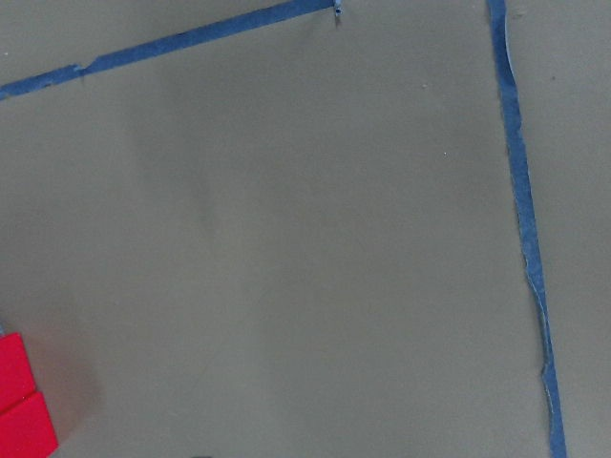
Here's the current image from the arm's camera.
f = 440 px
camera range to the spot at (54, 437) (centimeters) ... 36
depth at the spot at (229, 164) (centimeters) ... 30
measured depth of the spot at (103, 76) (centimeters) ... 30
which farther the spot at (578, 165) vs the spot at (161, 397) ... spot at (161, 397)
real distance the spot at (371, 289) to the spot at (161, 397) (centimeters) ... 18
